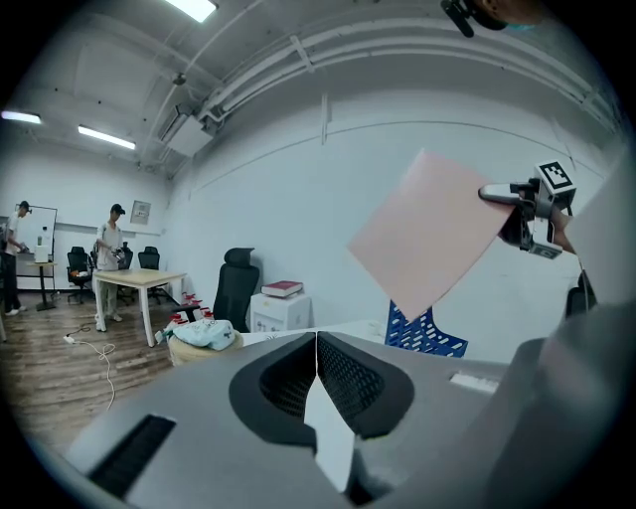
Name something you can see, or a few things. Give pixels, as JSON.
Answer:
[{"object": "blue file holder", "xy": [427, 333]}, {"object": "folder", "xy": [432, 239]}]

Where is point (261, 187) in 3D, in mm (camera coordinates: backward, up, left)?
(-1362, 675, 558)

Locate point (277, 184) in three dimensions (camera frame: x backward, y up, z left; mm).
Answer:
(-1276, 652, 371)

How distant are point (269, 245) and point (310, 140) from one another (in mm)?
1010

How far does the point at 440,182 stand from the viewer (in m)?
0.24

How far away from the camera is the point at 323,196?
107.9 cm

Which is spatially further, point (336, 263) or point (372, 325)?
point (336, 263)

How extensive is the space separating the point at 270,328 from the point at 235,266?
66.6cm

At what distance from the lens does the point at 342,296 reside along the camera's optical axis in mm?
990

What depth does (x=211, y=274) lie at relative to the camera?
169.2 centimetres

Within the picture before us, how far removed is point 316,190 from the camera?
43.59 inches

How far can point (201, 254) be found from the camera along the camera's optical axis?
1839mm

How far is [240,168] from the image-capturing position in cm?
155.1

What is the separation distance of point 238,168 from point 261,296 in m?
1.61

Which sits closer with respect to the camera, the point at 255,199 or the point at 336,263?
the point at 336,263

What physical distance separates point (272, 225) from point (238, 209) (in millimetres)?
591

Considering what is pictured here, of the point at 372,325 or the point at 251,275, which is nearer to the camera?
the point at 372,325

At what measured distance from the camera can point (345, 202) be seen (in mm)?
1009
